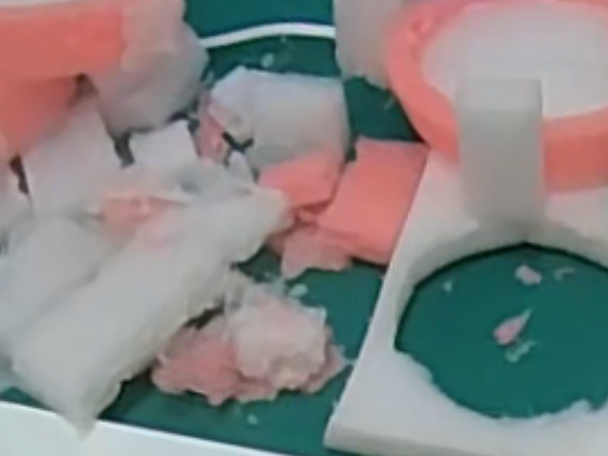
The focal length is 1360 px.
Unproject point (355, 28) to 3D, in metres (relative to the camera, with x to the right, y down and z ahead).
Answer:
(0.018, -0.071, 0.486)

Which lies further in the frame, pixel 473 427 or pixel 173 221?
pixel 173 221

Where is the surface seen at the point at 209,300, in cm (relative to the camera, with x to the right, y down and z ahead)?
(-3.0, 2.3, 44.0)

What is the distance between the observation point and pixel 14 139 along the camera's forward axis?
0.498 m

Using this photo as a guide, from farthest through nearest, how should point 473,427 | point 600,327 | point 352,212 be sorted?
1. point 352,212
2. point 600,327
3. point 473,427

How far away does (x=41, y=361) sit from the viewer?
0.421 m

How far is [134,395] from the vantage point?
0.429 m

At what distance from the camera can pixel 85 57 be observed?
48.6 centimetres

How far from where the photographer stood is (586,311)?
43.6 centimetres

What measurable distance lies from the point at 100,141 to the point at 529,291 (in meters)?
0.169

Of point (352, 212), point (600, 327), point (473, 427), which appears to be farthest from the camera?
point (352, 212)

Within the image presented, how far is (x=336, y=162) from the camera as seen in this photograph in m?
0.486

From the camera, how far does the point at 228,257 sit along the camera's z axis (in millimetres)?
444

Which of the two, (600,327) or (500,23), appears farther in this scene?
(500,23)

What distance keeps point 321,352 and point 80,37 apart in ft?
0.474

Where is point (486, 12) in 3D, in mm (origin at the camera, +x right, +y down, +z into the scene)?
(66, -78, 490)

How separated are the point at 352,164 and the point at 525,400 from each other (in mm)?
119

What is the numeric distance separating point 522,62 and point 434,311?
0.314 ft

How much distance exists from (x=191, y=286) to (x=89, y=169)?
81 mm

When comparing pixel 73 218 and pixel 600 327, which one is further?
pixel 73 218

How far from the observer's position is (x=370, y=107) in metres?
0.504

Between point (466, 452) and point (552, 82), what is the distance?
14.6 centimetres

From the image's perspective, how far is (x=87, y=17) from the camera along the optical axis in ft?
1.586
